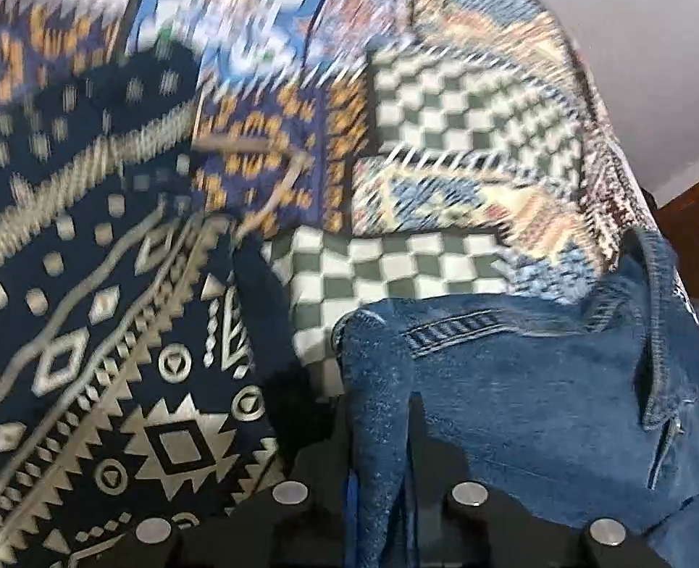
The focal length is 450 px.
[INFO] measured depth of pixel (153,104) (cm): 21.3
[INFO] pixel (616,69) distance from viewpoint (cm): 126.6
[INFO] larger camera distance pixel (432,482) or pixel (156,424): pixel (156,424)
